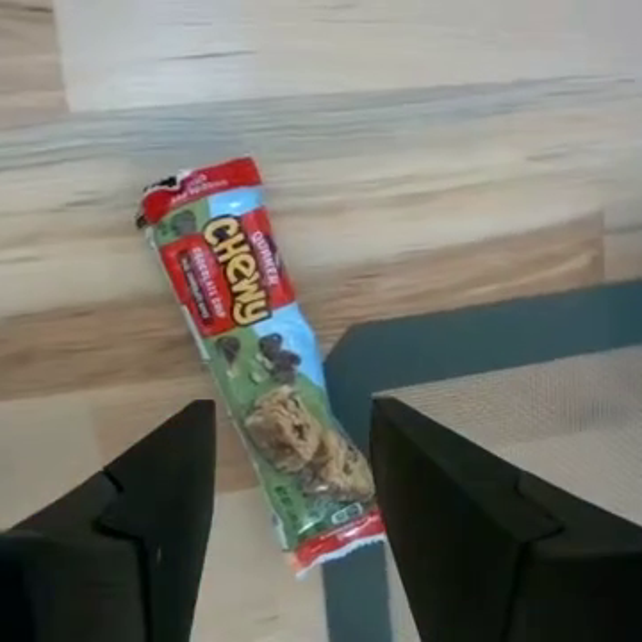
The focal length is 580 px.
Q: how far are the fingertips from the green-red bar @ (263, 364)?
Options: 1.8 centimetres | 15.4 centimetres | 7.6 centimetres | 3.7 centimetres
7.6 centimetres
